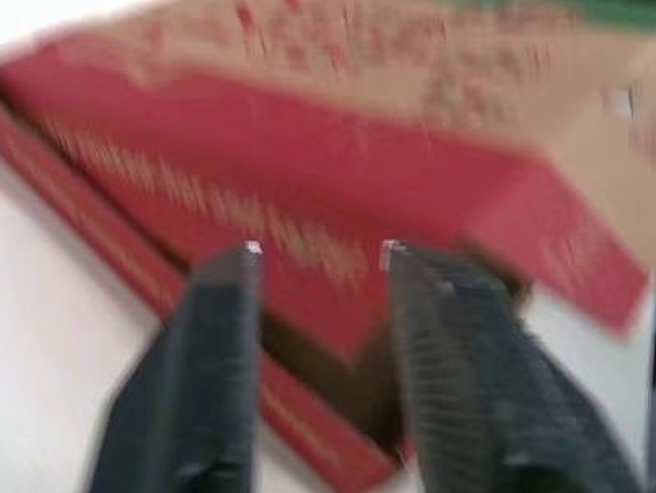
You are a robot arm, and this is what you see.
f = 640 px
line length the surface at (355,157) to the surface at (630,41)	11.1 centimetres
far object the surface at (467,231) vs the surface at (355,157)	the surface at (355,157)
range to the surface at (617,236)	17.6 centimetres
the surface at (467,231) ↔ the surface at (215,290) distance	7.4 centimetres
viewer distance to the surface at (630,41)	21.6 centimetres
